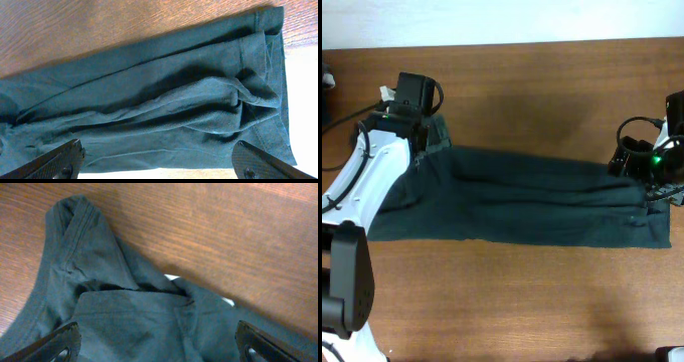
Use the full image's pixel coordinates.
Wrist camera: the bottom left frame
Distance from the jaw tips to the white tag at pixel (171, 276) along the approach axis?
8.5 centimetres
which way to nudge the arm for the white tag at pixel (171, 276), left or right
Right
